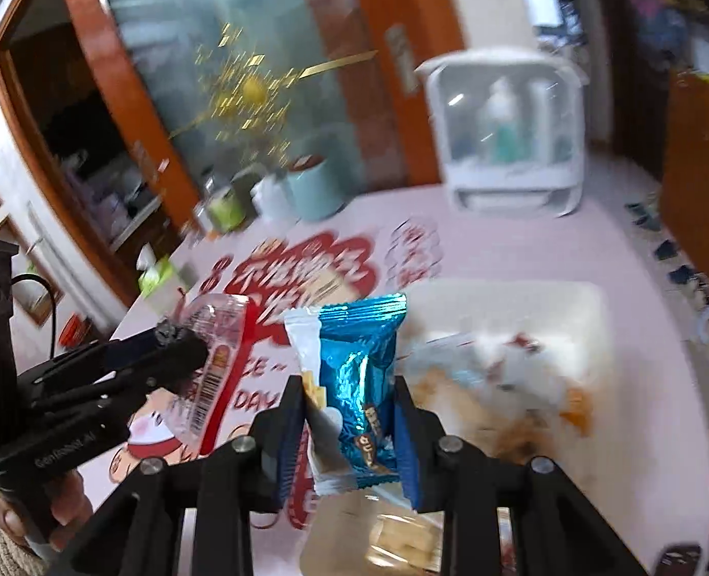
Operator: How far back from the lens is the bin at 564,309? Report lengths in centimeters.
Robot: 29.9 cm, roughly.
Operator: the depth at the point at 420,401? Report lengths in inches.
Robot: It's about 9.8 in away.
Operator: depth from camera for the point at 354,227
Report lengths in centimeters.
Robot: That's 63.9 cm.
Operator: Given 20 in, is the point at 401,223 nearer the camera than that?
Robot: no
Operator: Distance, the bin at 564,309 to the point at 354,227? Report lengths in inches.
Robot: Somewhere around 17.3 in.
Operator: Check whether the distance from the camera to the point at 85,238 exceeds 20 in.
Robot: yes
